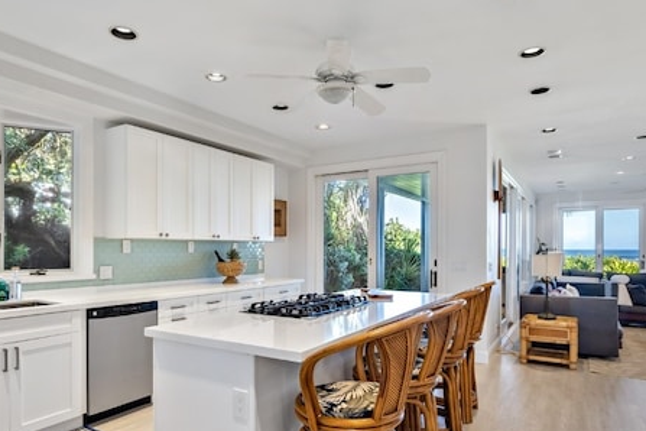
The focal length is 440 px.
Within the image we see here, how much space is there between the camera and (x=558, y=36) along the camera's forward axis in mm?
2901

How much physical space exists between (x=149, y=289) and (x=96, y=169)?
1154 mm

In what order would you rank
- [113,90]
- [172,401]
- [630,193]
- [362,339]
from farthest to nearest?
[630,193] → [113,90] → [172,401] → [362,339]

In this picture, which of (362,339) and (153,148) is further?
(153,148)

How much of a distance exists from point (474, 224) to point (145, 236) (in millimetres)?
3333

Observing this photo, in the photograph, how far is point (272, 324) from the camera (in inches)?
80.9

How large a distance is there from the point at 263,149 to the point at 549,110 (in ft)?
9.93

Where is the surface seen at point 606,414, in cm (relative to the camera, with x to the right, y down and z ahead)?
(211, 149, 327)

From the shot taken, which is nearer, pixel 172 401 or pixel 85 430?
pixel 172 401

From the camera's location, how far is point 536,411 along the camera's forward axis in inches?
130

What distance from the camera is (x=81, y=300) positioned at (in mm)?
3016

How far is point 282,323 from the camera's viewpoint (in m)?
2.09

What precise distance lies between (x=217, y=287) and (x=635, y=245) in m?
9.90

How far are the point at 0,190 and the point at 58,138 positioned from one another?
66 cm

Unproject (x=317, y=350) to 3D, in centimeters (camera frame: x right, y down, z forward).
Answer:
(-2, 50, 158)

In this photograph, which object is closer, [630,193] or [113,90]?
[113,90]

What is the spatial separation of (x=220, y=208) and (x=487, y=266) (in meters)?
2.91

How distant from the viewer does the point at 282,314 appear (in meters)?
2.30

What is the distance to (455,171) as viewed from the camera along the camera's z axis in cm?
496

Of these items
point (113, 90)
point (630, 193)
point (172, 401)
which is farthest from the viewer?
point (630, 193)

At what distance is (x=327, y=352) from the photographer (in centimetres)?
150

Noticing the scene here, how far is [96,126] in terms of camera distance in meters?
3.85

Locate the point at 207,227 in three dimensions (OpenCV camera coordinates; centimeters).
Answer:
(-120, 14, 447)
